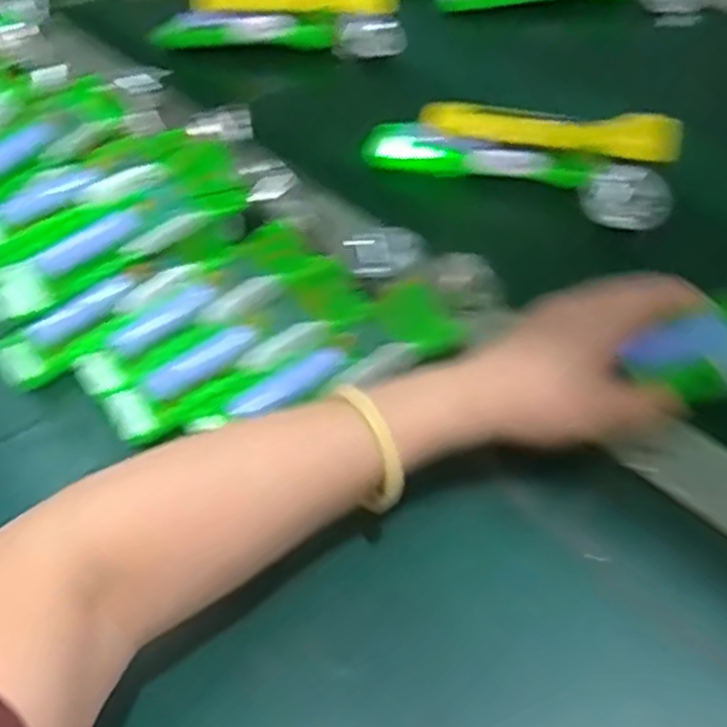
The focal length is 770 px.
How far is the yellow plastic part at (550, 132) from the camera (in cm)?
56.2
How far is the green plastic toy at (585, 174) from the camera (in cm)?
56.1
